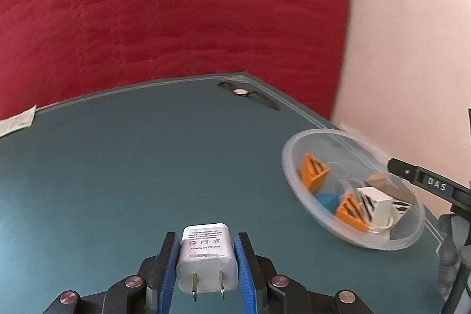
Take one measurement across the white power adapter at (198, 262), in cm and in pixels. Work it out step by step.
True span ~ 2.7 cm
Opposite edges: (177, 264), (236, 259)
Apparent span = sqrt((236 - 177)**2 + (264 - 259)**2) = 59 px
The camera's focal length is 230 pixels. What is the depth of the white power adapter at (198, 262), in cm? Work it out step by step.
Distance = focal length * true span / apparent span = 230 * 2.7 / 59 = 10.5 cm
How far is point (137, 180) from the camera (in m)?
0.271
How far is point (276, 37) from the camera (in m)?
0.605
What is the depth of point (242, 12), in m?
0.522
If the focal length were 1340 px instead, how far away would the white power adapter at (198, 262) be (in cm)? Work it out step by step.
Distance = focal length * true span / apparent span = 1340 * 2.7 / 59 = 61.3 cm
